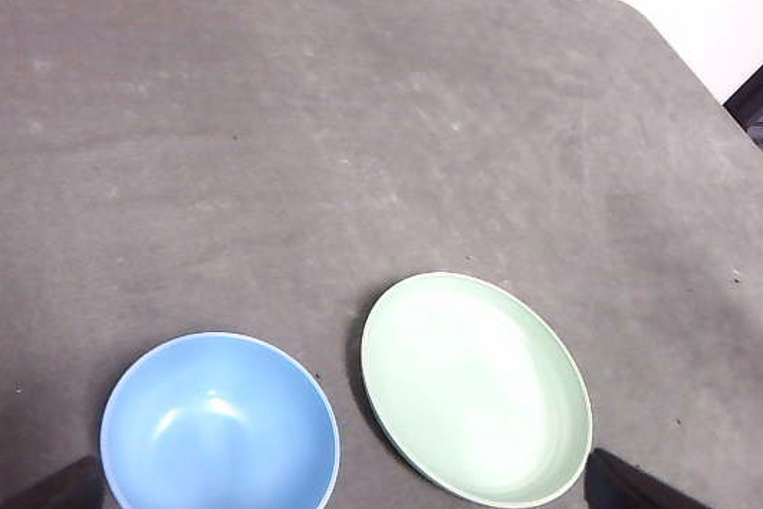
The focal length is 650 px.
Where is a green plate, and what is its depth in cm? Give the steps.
Pixel: (474, 388)
Edges: (385, 292), (566, 489)
Apparent size = √((566 − 385)² + (489 − 292)²) = 268 px
Actual size ≈ 19.8 cm
Distance from the camera = focal length × actual size / apparent size = 650 × 19.8 / 268 = 48.0 cm
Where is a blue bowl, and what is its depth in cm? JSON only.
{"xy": [219, 439], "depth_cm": 42.0}
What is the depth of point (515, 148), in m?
0.741
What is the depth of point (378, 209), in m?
0.602
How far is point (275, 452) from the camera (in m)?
0.418
